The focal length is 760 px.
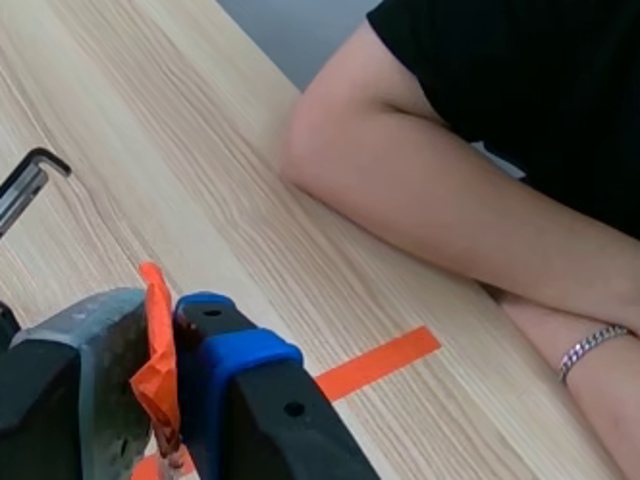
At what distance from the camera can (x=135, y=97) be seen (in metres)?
0.609

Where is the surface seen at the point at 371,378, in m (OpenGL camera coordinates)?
(0.032, -0.089, -0.484)

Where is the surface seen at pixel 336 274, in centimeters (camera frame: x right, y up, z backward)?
(1.1, -2.5, -53.5)

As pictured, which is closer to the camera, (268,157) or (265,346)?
(265,346)

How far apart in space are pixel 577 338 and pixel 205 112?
1.074 feet

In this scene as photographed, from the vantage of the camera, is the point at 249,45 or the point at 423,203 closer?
the point at 423,203

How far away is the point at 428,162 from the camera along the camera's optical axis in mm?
518

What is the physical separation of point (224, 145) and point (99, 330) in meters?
0.501

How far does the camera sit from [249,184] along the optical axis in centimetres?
57.4

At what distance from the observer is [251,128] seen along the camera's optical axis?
0.616 m

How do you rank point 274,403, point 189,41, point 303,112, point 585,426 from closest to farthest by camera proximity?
point 274,403
point 585,426
point 303,112
point 189,41

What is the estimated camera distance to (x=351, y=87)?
52.9cm

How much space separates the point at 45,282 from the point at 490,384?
29.8 cm

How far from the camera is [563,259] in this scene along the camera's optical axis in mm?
511

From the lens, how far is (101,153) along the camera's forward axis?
558 millimetres

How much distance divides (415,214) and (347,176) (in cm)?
5.4

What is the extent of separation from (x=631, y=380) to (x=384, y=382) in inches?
5.98

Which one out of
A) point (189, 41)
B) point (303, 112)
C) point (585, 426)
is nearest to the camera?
point (585, 426)

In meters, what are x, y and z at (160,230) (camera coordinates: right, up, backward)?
(-0.111, 0.007, -0.523)

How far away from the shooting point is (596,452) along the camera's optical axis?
0.490 meters

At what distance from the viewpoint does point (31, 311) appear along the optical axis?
1.490 ft

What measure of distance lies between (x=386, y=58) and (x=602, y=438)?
0.284 metres
